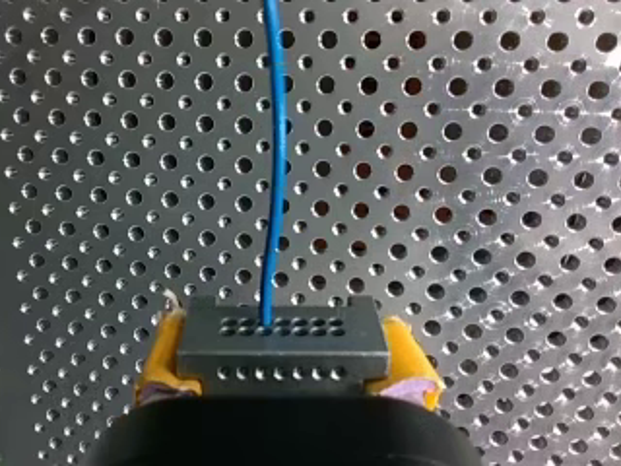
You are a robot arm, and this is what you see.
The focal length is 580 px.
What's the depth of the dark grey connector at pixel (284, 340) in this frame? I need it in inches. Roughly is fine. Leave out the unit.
5
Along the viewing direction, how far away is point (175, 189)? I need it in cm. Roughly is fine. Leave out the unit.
30
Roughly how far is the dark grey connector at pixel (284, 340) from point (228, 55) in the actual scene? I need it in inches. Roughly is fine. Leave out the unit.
8
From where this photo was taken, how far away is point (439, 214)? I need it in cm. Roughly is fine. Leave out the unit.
30
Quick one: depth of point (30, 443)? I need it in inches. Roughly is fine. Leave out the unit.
14
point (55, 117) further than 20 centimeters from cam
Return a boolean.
True
